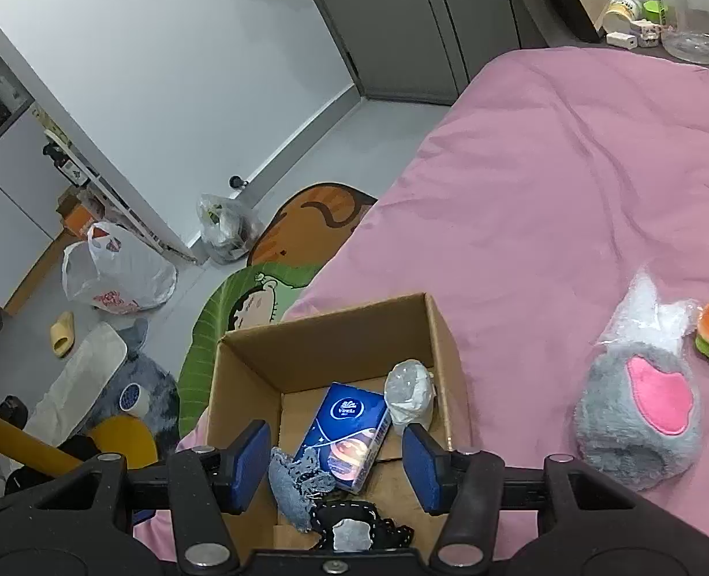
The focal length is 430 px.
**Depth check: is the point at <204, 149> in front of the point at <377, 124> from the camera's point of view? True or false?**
True

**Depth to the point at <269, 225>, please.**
50.2 inches

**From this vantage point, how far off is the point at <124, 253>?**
42.3 inches

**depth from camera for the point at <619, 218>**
12.5 inches

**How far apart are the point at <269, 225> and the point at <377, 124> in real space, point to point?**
20.6 inches

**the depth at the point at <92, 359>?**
47.6 inches

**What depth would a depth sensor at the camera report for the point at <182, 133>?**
43.8 inches

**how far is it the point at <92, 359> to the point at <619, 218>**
56.2 inches

